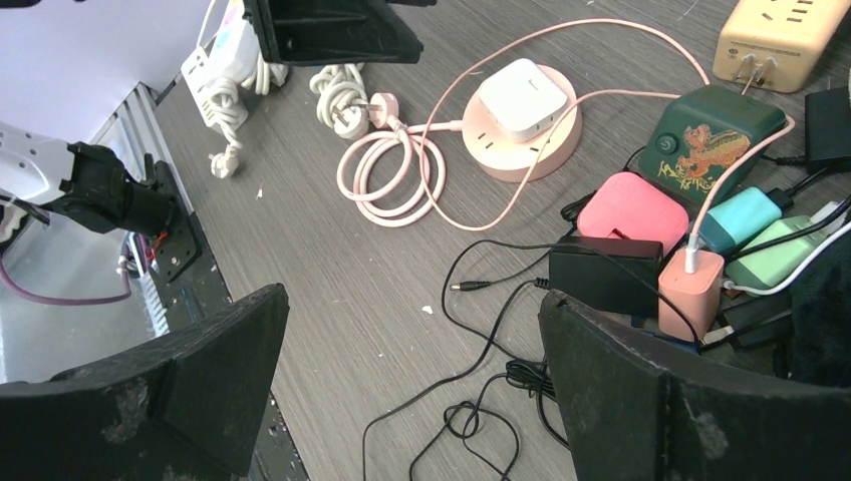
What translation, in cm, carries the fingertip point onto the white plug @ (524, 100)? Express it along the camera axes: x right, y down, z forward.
(8.6, -13.5, 19.8)

